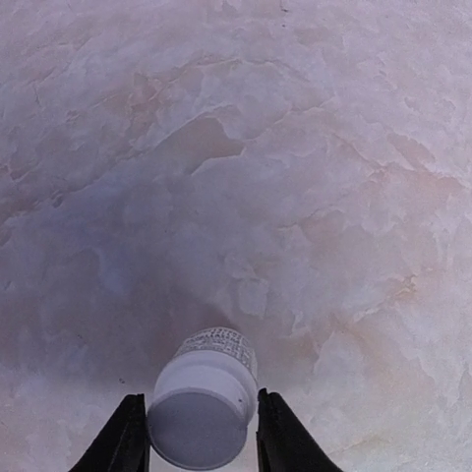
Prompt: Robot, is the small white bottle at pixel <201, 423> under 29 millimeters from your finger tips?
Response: Yep.

